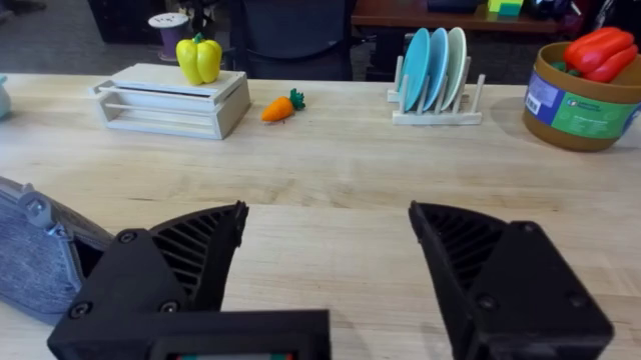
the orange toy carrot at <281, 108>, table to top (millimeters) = 27
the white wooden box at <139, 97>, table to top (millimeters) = 60
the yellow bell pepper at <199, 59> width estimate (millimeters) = 59
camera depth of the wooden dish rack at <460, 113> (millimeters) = 526
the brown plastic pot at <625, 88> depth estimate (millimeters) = 404
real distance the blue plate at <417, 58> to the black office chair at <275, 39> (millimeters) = 968
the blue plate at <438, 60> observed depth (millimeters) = 474
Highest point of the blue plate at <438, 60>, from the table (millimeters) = 122
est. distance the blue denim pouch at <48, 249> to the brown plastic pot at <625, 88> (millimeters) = 575
